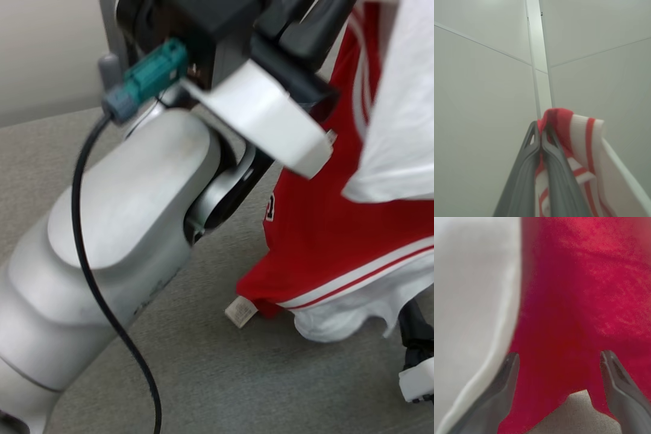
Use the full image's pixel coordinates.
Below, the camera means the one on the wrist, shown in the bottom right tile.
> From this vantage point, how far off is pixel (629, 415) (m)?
It's 0.066m away.
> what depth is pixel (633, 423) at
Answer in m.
It's roughly 0.063m from the lens.
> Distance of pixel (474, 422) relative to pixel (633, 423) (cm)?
Just about 5.2cm.
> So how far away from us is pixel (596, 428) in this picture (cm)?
That's 19.5cm.
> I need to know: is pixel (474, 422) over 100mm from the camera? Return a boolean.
False
